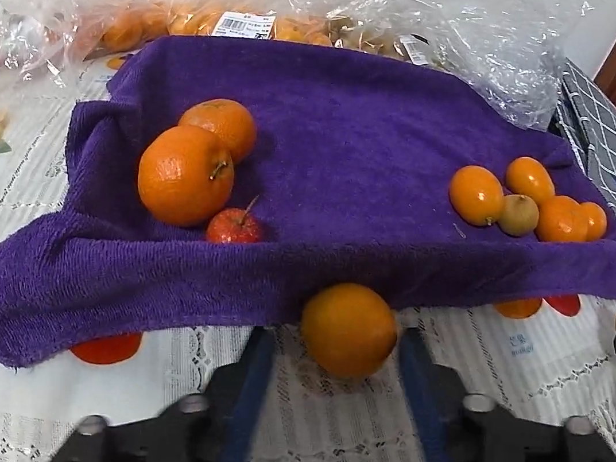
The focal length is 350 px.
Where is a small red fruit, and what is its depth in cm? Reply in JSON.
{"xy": [233, 225], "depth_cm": 13.0}
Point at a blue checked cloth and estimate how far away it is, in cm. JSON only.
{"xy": [613, 155], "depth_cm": 32.9}
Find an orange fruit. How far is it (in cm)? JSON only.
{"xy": [185, 176], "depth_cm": 12.1}
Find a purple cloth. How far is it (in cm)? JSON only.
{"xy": [364, 139], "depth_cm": 22.7}
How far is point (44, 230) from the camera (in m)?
0.084
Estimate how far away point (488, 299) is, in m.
0.162
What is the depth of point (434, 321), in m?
0.154
